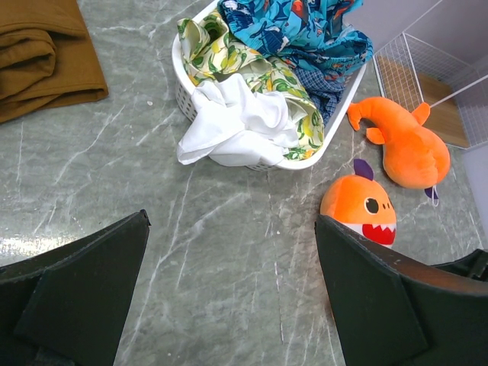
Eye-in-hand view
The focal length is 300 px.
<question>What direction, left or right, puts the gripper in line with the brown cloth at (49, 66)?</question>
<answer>Left</answer>
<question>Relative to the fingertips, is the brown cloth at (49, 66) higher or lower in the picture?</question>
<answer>Higher</answer>
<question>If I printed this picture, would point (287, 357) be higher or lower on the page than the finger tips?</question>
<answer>Lower</answer>
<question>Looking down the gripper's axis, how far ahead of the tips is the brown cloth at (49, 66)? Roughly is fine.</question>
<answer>22 cm</answer>
